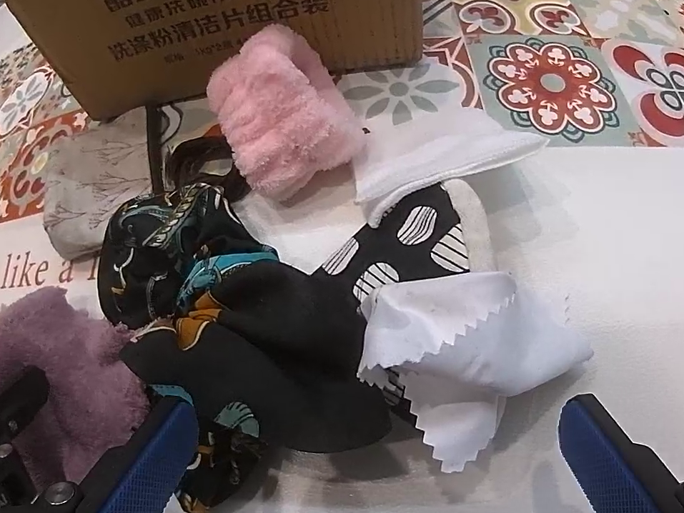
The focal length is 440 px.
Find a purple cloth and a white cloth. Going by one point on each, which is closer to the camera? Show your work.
Purple cloth: at (98, 401), depth ≈ 16.1 cm
White cloth: at (472, 340), depth ≈ 10.9 cm
Compare the depths: 10.9 < 16.1
Closer to the camera: white cloth
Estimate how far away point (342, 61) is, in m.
0.24
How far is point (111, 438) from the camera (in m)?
0.16
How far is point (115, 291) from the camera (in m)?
0.17
